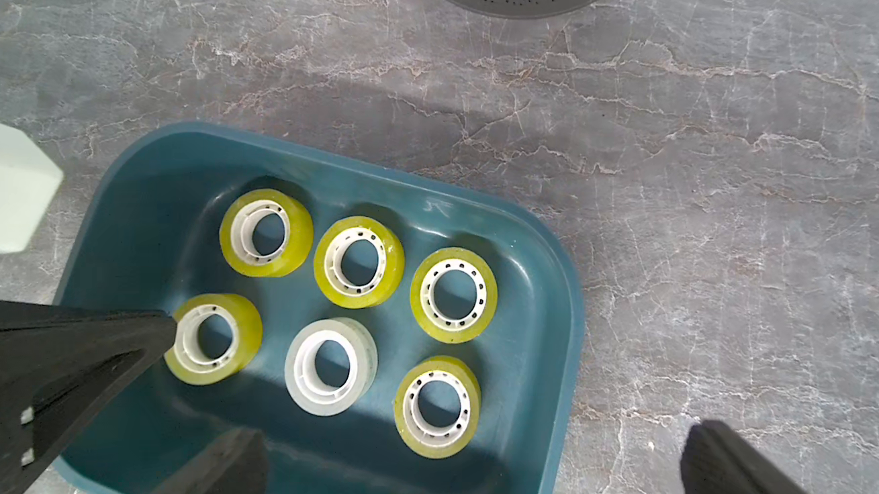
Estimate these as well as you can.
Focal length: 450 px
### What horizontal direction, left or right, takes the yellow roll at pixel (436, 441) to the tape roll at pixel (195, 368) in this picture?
left

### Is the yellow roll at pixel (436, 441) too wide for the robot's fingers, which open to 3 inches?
no

